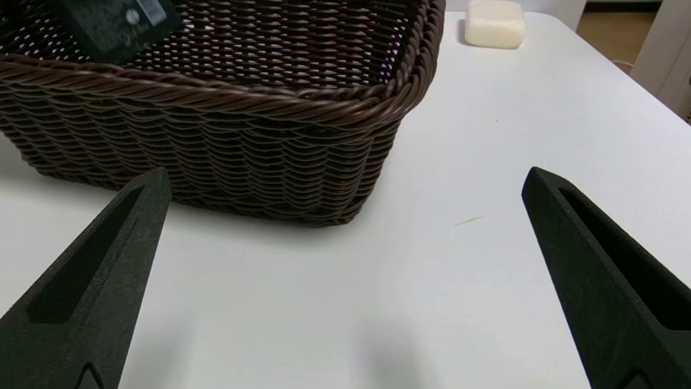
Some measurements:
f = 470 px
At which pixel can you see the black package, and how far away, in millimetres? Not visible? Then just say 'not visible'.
<101, 2>, 292 mm
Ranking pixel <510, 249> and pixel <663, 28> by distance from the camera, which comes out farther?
pixel <663, 28>
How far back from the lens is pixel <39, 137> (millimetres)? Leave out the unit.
299
